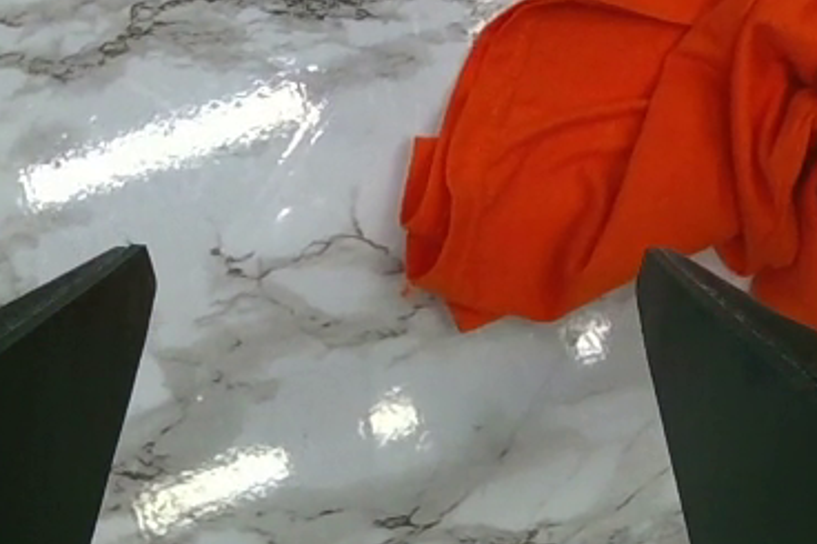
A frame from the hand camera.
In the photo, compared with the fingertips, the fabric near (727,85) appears higher.
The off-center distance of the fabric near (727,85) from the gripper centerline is 122 mm right.
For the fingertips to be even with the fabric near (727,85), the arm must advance 156 mm.
